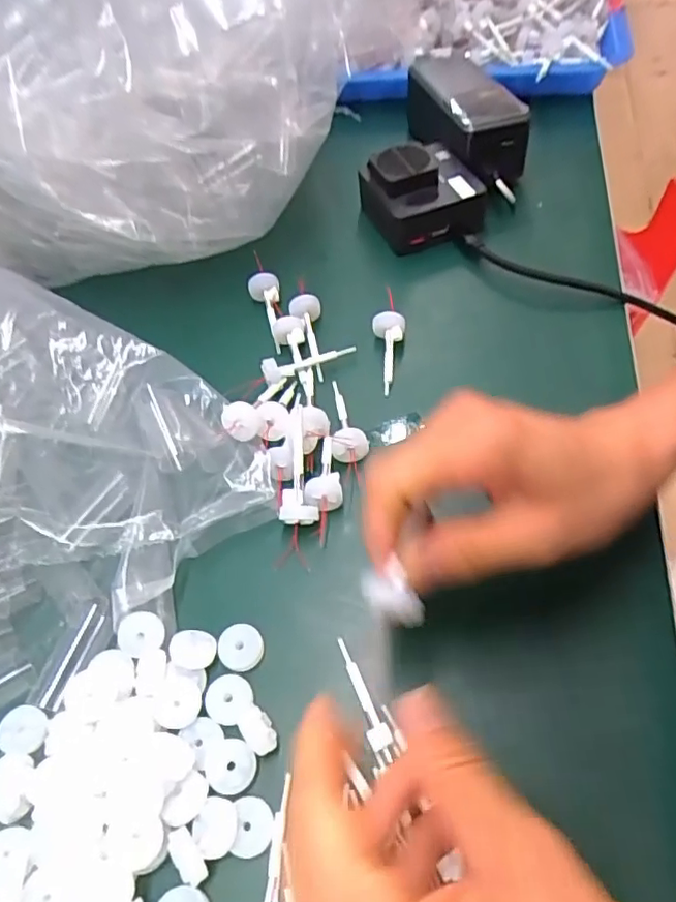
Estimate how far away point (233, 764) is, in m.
0.256
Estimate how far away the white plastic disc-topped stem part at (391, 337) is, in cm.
39.0
